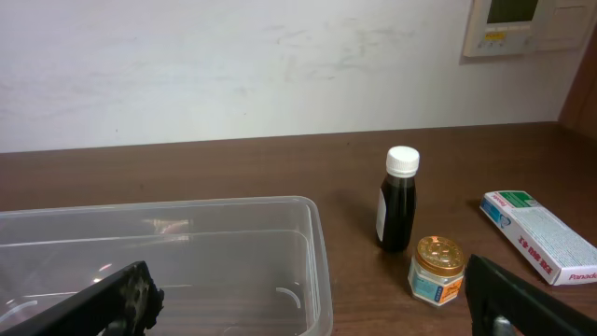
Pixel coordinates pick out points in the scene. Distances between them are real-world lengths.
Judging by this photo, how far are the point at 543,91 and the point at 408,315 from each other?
0.576 meters

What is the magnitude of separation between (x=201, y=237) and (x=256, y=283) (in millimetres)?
76

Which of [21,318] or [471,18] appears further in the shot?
[471,18]

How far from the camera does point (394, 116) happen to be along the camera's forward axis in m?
0.616

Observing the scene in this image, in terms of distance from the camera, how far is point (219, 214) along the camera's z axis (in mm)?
264

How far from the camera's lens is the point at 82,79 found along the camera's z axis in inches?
22.62

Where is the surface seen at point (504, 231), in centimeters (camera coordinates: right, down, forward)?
(23.8, 7.4, 34.3)

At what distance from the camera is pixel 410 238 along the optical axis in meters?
0.348

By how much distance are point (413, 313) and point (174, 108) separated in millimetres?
546

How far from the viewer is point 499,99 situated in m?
0.597

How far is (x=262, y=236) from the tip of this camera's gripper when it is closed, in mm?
187

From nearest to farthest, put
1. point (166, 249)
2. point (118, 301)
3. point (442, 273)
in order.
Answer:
point (118, 301) → point (442, 273) → point (166, 249)

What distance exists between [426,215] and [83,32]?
644 millimetres

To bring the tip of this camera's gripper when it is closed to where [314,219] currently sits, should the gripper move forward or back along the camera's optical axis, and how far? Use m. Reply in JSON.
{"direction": "forward", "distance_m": 0.145}

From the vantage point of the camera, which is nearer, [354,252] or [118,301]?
[118,301]

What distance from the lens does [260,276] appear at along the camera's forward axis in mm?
302

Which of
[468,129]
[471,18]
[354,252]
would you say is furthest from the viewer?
[468,129]

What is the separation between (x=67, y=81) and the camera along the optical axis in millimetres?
576

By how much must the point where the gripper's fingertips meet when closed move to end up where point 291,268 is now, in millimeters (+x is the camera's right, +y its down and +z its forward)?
(-4, 63, 198)

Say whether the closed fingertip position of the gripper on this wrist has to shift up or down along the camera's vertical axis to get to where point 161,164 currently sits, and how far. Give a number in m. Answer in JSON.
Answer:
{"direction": "up", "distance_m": 0.039}

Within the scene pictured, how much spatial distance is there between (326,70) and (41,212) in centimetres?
47.8

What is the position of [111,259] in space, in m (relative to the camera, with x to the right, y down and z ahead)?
(-0.178, 0.089, 0.290)

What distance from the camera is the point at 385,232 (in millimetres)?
322

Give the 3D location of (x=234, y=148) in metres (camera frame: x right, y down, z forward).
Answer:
(-0.119, -0.035, 0.590)

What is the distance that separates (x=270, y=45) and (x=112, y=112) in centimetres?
34.7

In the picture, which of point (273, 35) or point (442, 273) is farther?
point (273, 35)

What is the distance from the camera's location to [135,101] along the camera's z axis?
59.8 centimetres
